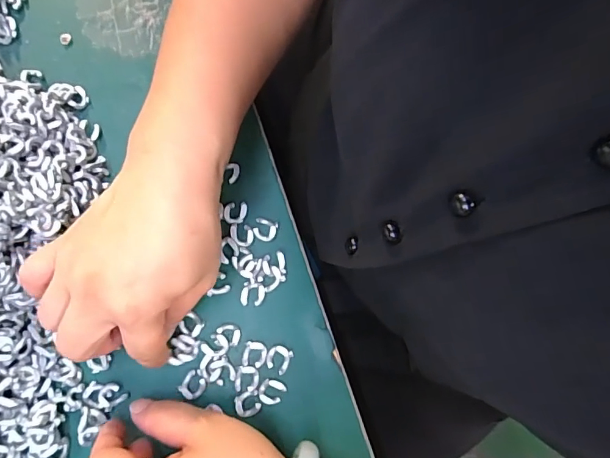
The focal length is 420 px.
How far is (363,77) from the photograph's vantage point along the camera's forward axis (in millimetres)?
203

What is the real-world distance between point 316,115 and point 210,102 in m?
0.156

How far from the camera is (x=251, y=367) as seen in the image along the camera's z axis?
0.860ft

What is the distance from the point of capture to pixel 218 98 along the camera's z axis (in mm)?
212

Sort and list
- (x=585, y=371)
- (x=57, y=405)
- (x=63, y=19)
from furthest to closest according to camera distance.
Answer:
(x=63, y=19)
(x=57, y=405)
(x=585, y=371)

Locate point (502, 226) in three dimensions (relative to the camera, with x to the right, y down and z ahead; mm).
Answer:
(73, -1, 166)

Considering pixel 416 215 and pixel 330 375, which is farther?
pixel 330 375

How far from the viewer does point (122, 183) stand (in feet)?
0.695

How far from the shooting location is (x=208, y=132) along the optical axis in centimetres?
21.0

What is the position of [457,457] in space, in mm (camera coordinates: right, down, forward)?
(148, 222, 430)

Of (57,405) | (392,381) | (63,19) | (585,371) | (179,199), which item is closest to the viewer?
(585,371)

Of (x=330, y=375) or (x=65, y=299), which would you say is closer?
(x=65, y=299)

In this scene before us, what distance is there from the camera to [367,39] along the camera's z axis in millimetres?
198

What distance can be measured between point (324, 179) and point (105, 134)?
0.156 metres

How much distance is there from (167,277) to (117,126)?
0.488ft

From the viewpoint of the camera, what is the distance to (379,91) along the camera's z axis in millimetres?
194

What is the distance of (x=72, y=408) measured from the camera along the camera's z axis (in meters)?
0.247

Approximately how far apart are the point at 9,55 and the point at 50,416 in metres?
0.252

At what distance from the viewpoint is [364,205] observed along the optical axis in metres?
0.222

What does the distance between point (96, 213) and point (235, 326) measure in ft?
0.362

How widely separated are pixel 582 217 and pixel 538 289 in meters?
0.031

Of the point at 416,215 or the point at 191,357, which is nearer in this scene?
the point at 416,215

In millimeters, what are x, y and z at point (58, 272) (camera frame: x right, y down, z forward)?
(-126, 22, 207)
